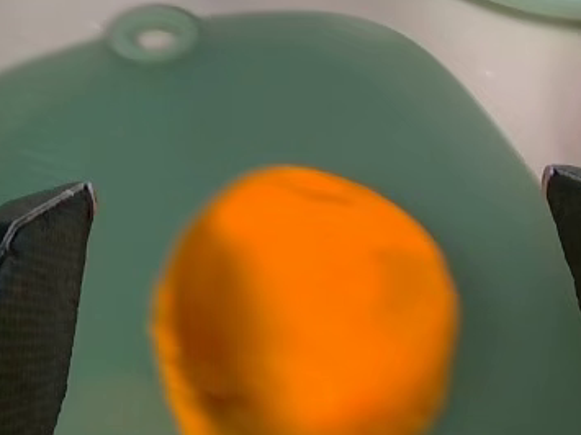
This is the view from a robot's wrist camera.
Where in the image do you see the orange fruit, and how far from the camera (in inches)?
(305, 319), 5 inches
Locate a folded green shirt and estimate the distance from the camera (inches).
not visible
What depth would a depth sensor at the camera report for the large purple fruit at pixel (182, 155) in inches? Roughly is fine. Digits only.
not in view
